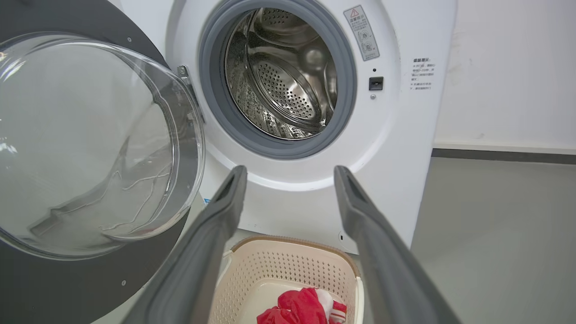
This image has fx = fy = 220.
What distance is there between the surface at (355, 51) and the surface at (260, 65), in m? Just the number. 0.536
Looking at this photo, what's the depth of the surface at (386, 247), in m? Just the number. 0.069
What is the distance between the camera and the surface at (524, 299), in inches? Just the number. 18.3
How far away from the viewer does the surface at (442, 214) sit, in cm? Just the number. 70.6
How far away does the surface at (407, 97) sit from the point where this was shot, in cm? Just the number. 35.0
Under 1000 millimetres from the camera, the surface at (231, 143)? yes
